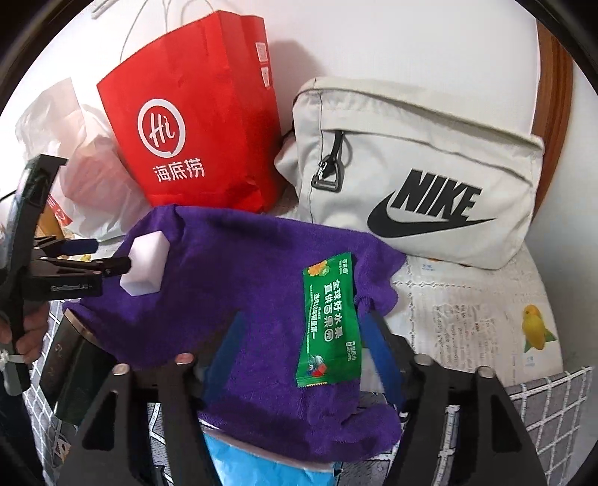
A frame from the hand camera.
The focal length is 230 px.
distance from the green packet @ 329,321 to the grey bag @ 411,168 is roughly 0.157 m
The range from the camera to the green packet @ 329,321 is 0.182 m.
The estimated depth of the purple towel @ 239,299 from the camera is 0.227 m.
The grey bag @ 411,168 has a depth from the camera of 0.188 m.
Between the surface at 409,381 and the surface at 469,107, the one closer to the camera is the surface at 409,381.
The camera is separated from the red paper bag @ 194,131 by 0.214 m.
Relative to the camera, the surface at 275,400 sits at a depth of 0.157 m.
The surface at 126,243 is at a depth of 0.264 m.
